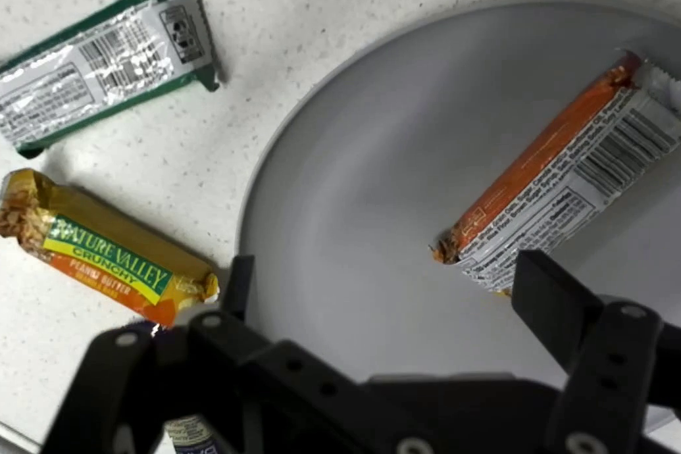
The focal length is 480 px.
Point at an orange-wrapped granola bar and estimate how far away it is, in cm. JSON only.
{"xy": [567, 176], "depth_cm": 20.1}
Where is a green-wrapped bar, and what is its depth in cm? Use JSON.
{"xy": [93, 72], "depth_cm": 21.3}
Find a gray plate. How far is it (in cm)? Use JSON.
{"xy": [370, 183], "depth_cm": 24.1}
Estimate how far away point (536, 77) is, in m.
0.208
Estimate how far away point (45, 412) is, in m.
0.347
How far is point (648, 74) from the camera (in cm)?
19.4
